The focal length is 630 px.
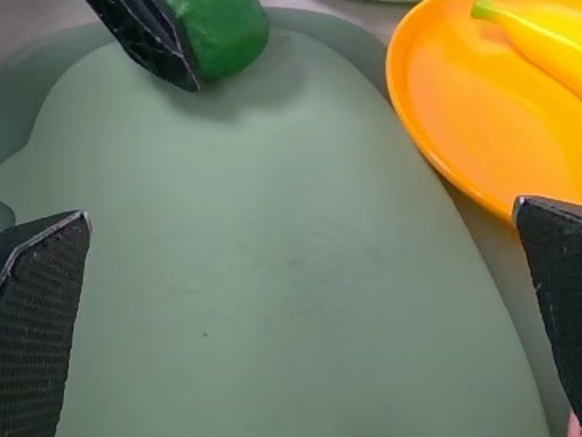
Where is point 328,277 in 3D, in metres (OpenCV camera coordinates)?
(0.014, 0.022, 0.239)

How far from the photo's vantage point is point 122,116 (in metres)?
0.284

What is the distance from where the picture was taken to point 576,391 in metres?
0.088

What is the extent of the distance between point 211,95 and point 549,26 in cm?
17.4

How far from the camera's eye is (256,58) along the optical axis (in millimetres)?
297

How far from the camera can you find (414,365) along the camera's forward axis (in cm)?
22.0

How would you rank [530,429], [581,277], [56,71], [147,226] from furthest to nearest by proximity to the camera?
[56,71]
[147,226]
[530,429]
[581,277]

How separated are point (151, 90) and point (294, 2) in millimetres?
113

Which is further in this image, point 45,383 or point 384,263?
point 384,263

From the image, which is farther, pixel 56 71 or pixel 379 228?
pixel 56 71

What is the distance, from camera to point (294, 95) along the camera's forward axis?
30.0 cm

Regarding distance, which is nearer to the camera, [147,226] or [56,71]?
[147,226]

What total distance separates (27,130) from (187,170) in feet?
0.262

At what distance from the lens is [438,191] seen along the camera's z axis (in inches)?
10.59

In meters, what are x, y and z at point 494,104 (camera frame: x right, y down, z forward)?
(0.097, -0.055, 0.307)

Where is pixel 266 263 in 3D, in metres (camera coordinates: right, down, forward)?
(-0.010, 0.017, 0.241)

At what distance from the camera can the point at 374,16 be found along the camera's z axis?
13.81 inches

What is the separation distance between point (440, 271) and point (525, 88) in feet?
0.414

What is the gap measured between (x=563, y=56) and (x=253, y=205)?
0.581ft

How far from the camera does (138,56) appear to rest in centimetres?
28.1

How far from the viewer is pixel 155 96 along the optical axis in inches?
11.56

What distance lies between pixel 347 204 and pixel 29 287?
195 millimetres

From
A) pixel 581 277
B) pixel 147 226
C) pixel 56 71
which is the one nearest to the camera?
pixel 581 277
